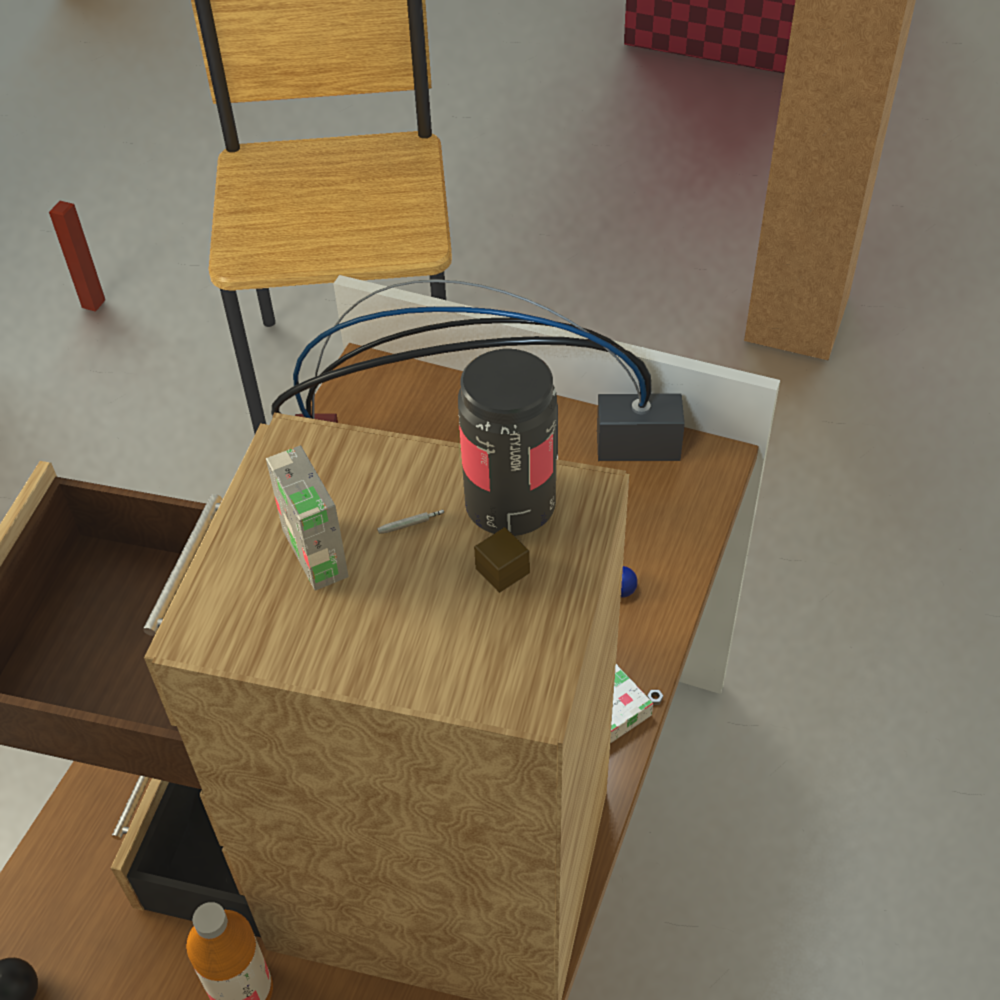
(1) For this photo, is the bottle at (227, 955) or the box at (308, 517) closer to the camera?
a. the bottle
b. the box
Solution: b
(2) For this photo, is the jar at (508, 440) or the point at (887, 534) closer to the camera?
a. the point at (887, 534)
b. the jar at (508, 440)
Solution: b
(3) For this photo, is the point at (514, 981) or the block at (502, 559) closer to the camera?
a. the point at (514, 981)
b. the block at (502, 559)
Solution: b
